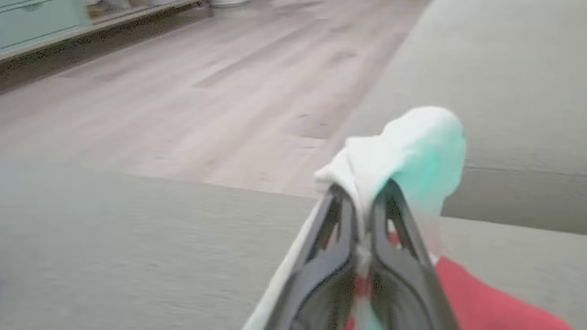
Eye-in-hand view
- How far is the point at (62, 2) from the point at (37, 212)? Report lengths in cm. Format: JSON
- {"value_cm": 206.3}
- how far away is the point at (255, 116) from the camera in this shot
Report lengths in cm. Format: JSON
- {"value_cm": 150.6}
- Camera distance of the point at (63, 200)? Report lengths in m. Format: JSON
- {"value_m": 0.440}
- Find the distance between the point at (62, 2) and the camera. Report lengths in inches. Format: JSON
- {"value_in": 84.8}
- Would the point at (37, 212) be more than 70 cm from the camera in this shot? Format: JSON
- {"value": false}
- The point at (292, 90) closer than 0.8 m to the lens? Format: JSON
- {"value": false}
